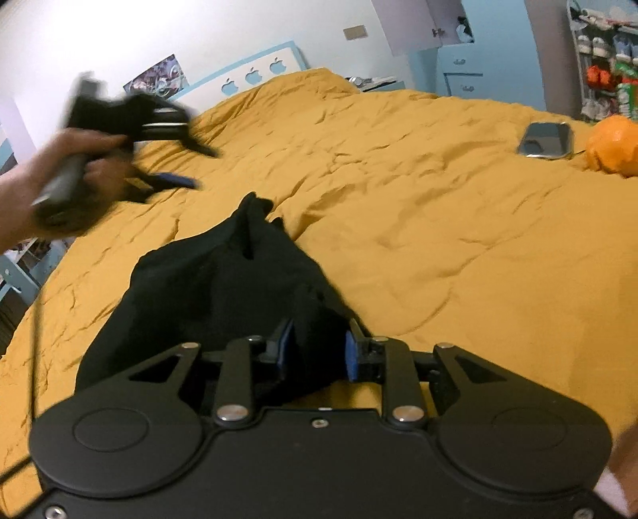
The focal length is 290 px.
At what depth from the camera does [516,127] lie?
13.68 inches

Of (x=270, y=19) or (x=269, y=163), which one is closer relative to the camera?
(x=269, y=163)

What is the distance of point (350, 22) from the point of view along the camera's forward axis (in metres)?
1.531

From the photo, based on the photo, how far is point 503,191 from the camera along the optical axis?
238mm

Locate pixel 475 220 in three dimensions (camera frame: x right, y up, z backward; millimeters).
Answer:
(131, 32, -225)

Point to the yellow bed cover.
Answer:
[419, 239]

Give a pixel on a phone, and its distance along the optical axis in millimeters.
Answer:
(546,139), 290 millimeters

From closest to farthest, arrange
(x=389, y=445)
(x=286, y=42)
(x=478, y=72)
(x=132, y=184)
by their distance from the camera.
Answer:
1. (x=389, y=445)
2. (x=132, y=184)
3. (x=478, y=72)
4. (x=286, y=42)

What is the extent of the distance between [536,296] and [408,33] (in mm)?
1803

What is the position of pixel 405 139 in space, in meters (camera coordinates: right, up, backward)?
(0.134, 0.187, -0.428)

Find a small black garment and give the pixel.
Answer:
[223, 288]

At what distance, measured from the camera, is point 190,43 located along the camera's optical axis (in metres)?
1.396

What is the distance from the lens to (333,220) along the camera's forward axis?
316 millimetres

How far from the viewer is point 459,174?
28.8 cm

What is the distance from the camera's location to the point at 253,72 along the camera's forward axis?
5.188 ft

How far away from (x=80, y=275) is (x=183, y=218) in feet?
1.371

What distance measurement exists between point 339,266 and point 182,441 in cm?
20.8

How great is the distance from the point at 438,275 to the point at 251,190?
1.354 feet

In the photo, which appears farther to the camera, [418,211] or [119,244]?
[119,244]

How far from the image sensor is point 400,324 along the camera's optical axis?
17.7 cm
